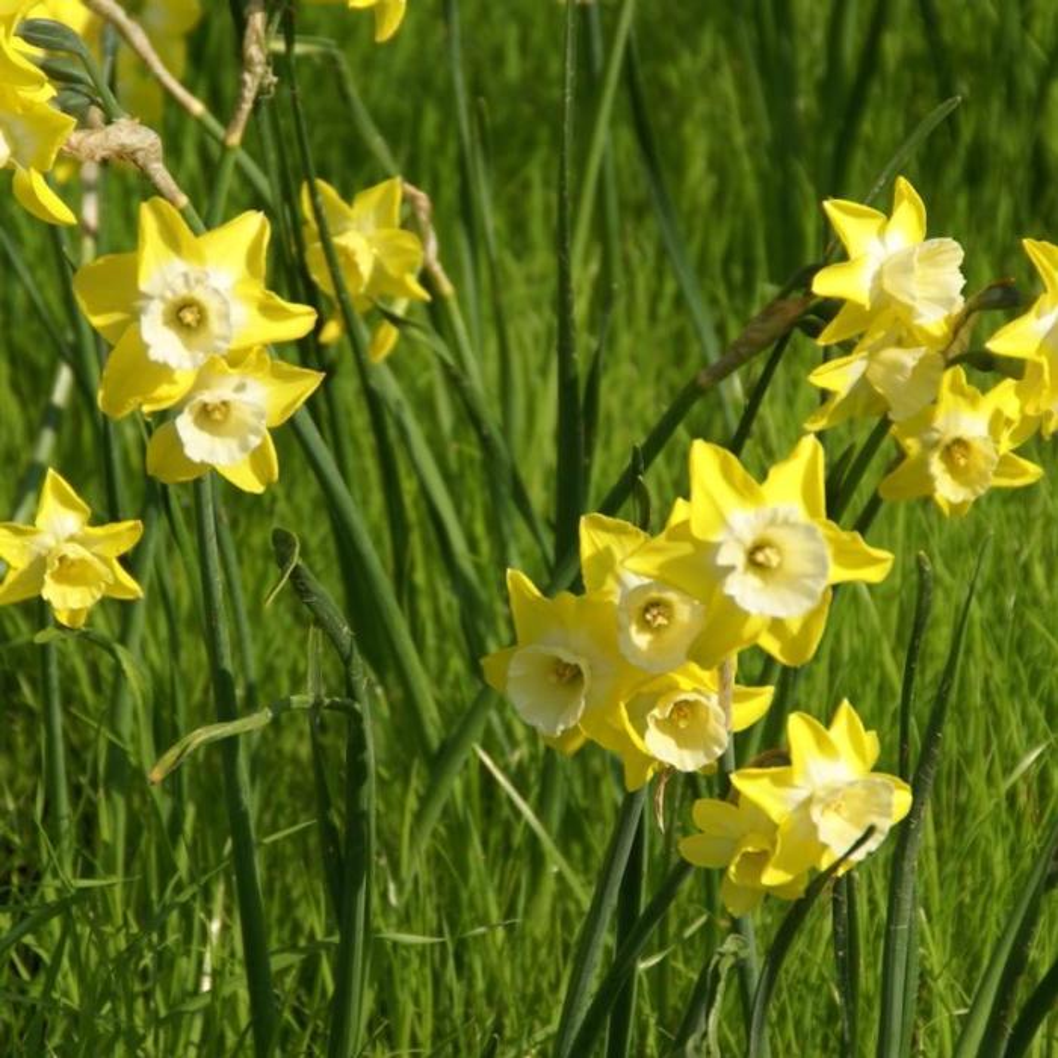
(1) What's the z-distance of the green stem @ (x=236, y=777) from the camera?
Solution: 1079 mm.
(2) am i right that the spot at (x=455, y=903) is further from camera than the spot at (x=804, y=745)
Write 1 for yes and 0 for no.
Solution: 1
(3) How much distance separates the camera from the yellow petal @ (x=718, y=488)?
Solution: 897 mm.
